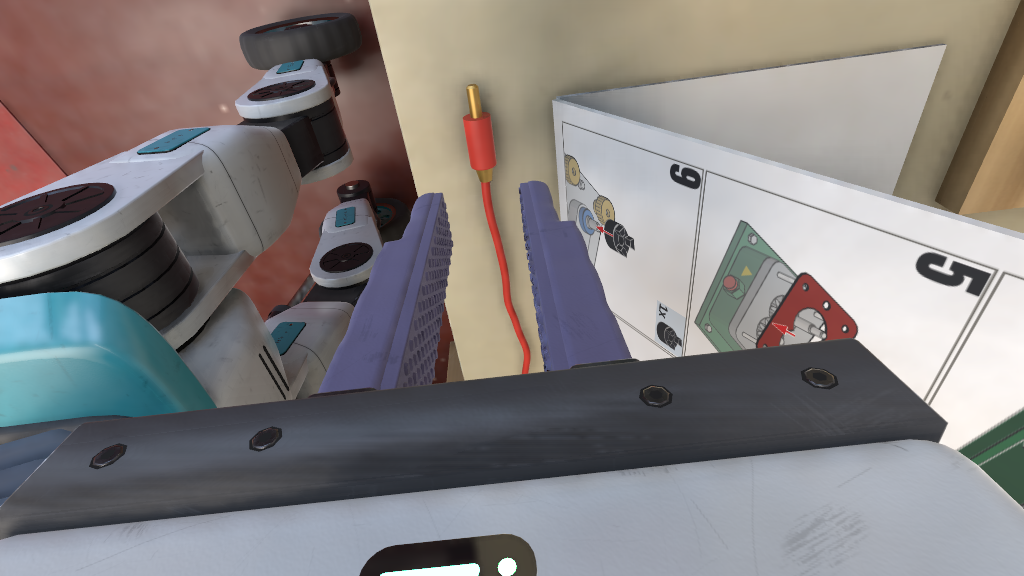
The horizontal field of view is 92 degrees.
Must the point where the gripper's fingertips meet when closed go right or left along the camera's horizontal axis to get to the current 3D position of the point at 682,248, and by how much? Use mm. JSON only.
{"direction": "right", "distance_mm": 83}

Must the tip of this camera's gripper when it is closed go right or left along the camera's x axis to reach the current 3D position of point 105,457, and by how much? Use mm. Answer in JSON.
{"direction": "left", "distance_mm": 50}

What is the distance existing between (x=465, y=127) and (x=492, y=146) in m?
0.016

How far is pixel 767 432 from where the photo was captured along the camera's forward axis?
6.5cm

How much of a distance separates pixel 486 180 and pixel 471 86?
4.8 centimetres

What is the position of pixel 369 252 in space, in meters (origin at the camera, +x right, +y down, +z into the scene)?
(-0.228, -0.057, 0.790)

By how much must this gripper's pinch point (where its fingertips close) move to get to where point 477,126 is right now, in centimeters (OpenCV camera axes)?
(-0.6, -4.9, 3.7)

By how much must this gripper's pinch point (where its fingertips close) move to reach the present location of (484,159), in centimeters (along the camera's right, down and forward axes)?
(-0.3, -3.5, 4.7)

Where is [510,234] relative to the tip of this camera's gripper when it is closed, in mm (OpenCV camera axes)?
(10, -1, 89)

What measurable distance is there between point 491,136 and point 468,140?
0.039 ft

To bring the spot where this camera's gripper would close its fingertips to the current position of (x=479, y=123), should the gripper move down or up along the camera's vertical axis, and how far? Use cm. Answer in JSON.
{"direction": "up", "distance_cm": 5.0}

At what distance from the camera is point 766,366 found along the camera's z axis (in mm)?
76

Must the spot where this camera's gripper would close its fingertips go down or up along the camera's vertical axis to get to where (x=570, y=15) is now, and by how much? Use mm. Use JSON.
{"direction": "up", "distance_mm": 95}

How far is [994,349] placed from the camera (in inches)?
5.00

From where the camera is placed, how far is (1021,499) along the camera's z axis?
0.136m

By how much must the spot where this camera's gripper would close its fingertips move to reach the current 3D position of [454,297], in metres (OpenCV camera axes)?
(-0.026, 0.037, 0.115)

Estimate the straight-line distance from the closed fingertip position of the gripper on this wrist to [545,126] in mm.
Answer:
80

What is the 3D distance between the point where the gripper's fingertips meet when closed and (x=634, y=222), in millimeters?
72

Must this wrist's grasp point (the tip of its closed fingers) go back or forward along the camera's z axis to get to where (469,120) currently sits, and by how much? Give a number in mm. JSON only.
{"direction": "forward", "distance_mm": 36}

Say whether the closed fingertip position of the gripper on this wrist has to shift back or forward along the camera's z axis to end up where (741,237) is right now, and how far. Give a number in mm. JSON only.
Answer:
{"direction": "back", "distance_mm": 25}
